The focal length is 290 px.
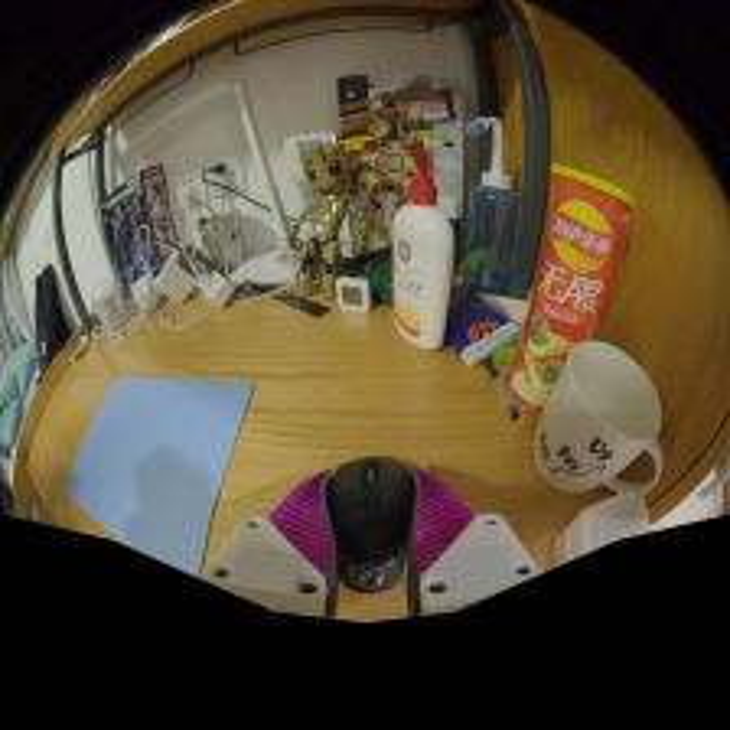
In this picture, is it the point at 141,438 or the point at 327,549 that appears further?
the point at 141,438

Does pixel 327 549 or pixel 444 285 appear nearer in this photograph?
pixel 327 549

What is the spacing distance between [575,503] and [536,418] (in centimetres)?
9.2

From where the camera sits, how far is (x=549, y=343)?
0.189 meters

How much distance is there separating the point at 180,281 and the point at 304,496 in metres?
0.490

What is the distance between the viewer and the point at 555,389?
0.170 meters

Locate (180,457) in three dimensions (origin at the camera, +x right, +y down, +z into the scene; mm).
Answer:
(-172, 88, 214)

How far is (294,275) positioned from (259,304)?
0.247 feet

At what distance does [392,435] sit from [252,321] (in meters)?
0.261

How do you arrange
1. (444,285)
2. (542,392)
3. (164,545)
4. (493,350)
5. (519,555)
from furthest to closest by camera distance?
1. (493,350)
2. (444,285)
3. (542,392)
4. (164,545)
5. (519,555)

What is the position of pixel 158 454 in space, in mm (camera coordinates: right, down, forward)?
(-206, 90, 215)

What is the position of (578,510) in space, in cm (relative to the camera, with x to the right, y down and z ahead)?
(17.0, 11.6, 15.3)

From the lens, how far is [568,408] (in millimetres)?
146

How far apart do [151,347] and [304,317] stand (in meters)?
0.262

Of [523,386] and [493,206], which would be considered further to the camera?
[493,206]

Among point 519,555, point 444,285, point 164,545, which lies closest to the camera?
point 519,555

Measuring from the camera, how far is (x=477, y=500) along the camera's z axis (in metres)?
0.180

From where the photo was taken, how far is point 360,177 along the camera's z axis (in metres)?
0.382

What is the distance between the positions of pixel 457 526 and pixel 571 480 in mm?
128

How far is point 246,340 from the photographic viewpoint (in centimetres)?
34.3

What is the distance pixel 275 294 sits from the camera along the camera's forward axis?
0.424 meters

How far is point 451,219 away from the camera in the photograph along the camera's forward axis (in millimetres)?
366

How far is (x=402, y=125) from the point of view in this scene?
12.36 inches
